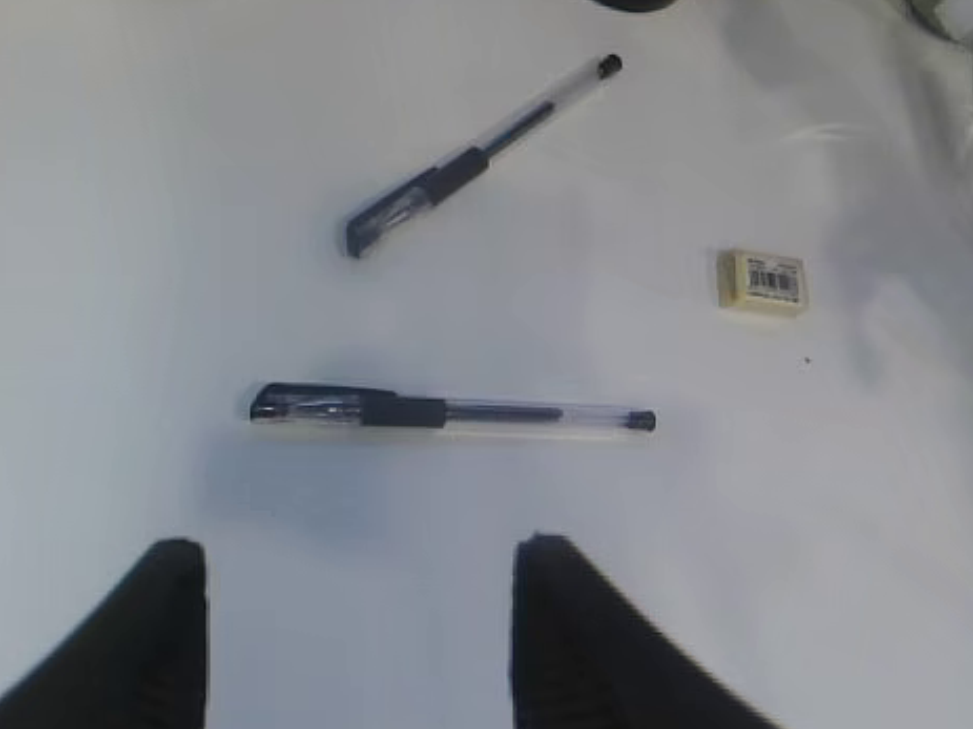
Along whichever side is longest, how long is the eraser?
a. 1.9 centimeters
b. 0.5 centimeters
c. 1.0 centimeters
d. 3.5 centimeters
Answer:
d
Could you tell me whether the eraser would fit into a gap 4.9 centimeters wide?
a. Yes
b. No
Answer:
a
